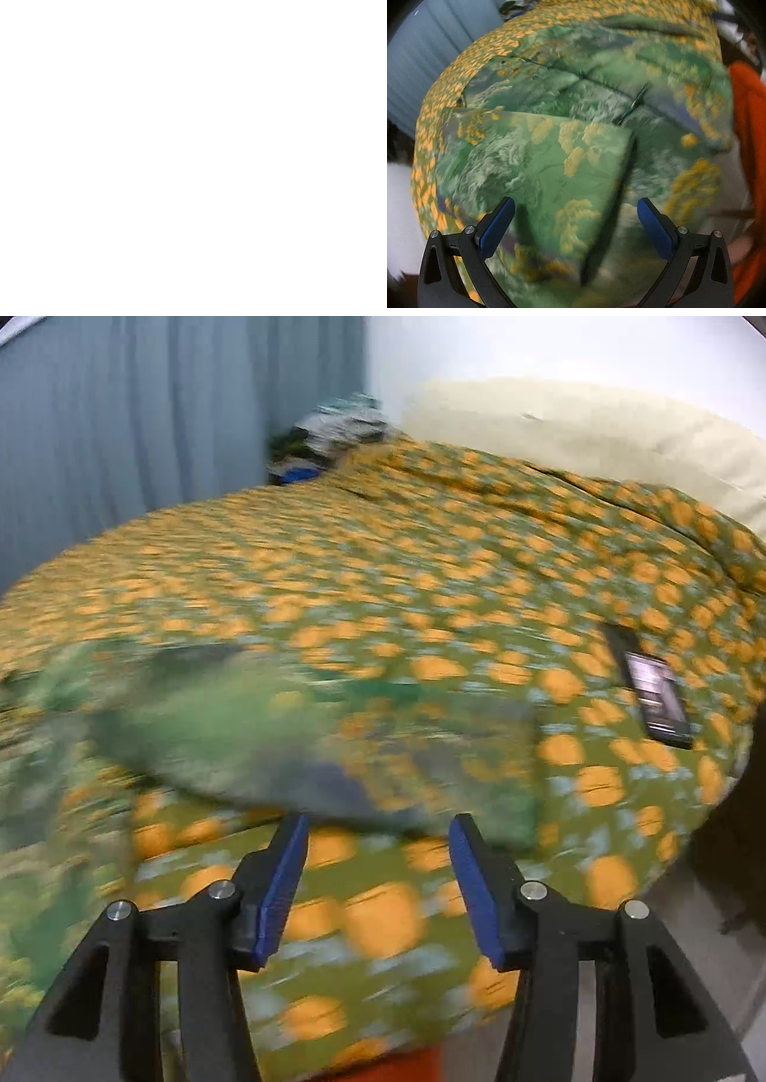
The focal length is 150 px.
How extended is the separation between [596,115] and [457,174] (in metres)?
0.188

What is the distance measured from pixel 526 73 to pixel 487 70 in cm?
16.9

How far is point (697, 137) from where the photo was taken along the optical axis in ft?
0.361

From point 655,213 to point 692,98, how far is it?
156 mm

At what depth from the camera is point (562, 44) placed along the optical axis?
267mm

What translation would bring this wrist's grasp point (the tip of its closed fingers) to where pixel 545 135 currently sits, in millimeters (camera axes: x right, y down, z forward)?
(-29, -56, 10)

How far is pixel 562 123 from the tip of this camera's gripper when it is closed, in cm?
7.0

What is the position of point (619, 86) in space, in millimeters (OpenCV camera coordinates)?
(57, -90, 166)

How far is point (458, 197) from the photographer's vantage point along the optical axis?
4.91 inches

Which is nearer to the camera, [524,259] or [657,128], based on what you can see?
[524,259]

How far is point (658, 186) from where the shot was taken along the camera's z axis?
0.357 ft

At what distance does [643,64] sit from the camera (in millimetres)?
171

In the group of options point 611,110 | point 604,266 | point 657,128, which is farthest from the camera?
point 611,110

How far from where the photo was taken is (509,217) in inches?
3.85

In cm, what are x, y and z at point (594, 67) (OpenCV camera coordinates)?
(3.0, -14.1, 19.7)

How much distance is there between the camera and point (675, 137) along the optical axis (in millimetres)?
117

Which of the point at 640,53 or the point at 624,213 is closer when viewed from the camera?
the point at 624,213

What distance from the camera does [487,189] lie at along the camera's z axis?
127mm

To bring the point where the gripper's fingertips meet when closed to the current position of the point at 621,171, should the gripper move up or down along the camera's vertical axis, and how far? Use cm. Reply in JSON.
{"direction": "up", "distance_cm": 2.4}

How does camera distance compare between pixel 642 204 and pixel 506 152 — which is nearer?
pixel 642 204

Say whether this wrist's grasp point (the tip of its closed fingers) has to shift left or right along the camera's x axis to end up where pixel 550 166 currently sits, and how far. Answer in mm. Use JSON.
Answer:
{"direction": "left", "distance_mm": 22}

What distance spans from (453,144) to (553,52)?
10.68 inches

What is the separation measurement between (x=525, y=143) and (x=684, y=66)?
24.3 centimetres

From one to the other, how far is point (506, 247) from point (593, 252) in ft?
0.274

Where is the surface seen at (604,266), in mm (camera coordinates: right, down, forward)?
(24, 90, 95)

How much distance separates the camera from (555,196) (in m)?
0.111

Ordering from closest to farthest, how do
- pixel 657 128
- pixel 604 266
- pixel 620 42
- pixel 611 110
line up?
pixel 604 266 → pixel 657 128 → pixel 611 110 → pixel 620 42
